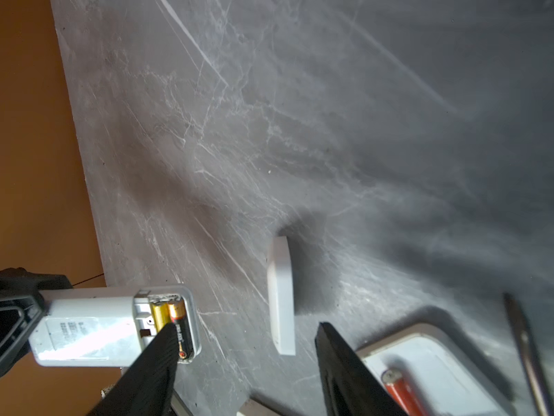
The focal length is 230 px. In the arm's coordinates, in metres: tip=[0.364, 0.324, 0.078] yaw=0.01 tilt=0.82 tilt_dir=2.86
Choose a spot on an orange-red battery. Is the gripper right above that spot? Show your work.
Orange-red battery: at (396, 384)
Spot straight below the gripper: (320, 273)
Gap right in the image: about 0.045 m
Gap up in the image: about -0.031 m
Image right, in the arm's axes = (cos(yaw), sin(yaw)) = (cos(0.01), sin(0.01)) = (1.000, 0.010)
Image up, in the arm's axes = (-sin(yaw), cos(yaw)) = (-0.010, 1.000)
Move = gap right * image right + gap up * image up = 0.045 * (1.000, 0.010) + (-0.031) * (-0.010, 1.000) = (0.045, -0.031) m
Target = tip + move = (0.364, 0.324) + (0.045, -0.031) = (0.409, 0.293) m
Length of the move = sqrt(0.045^2 + (-0.031)^2) = 0.055 m
Lined up (within 0.02 m)? 0.055 >= 0.02, so no
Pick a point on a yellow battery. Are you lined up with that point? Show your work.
Yellow battery: at (158, 308)
Spot straight below the gripper: (320, 273)
Gap right in the image: about -0.075 m
Gap up in the image: about -0.028 m
Image right, in the arm's axes = (cos(yaw), sin(yaw)) = (cos(0.01), sin(0.01)) = (1.000, 0.010)
Image up, in the arm's axes = (-sin(yaw), cos(yaw)) = (-0.010, 1.000)
Move = gap right * image right + gap up * image up = -0.075 * (1.000, 0.010) + (-0.028) * (-0.010, 1.000) = (-0.075, -0.029) m
Target = tip + move = (0.364, 0.324) + (-0.075, -0.029) = (0.289, 0.295) m
Length of the move = sqrt((-0.075)^2 + (-0.029)^2) = 0.080 m
Lined up (within 0.02 m)? 0.080 >= 0.02, so no
